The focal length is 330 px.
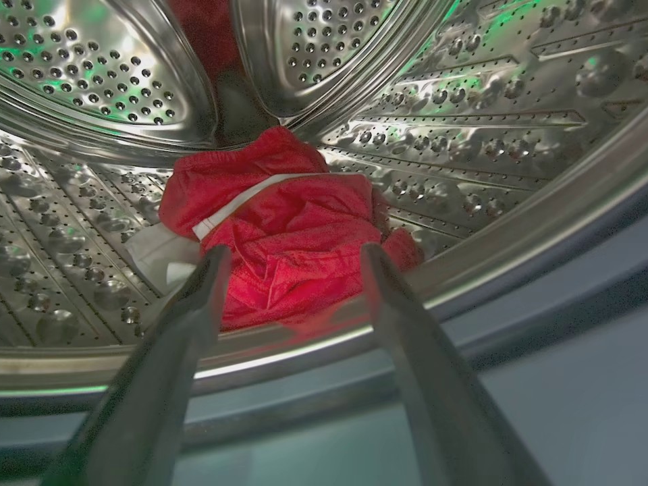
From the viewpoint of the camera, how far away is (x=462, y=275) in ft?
0.491

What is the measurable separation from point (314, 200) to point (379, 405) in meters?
0.152

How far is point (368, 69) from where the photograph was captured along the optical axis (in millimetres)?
362

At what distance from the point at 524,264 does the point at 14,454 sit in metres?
0.217

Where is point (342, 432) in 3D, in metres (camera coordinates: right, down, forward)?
(0.008, 0.083, 0.148)

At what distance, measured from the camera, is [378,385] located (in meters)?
0.156

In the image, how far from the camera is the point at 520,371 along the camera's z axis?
12.5 centimetres

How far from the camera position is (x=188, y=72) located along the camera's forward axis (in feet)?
1.063

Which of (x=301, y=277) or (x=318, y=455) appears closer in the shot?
(x=318, y=455)

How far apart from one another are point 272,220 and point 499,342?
0.164 metres

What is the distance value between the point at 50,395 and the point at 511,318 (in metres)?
0.193

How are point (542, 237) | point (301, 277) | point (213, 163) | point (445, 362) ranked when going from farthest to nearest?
point (213, 163) > point (301, 277) > point (542, 237) > point (445, 362)

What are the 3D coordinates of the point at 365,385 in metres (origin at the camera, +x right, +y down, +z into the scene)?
(0.019, 0.066, 0.158)

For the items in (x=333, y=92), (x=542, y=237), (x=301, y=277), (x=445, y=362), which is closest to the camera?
(x=445, y=362)

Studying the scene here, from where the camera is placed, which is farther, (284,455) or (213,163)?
(213,163)

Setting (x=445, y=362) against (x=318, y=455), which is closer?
(x=445, y=362)

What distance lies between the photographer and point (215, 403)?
16.2 cm

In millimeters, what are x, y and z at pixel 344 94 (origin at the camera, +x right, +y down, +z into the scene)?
(23, -168, 377)

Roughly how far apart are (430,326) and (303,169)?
235 mm

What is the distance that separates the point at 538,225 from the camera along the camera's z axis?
138 millimetres

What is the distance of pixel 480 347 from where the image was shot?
13.7 cm

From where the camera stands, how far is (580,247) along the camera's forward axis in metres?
0.125

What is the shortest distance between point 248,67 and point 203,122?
0.082 metres
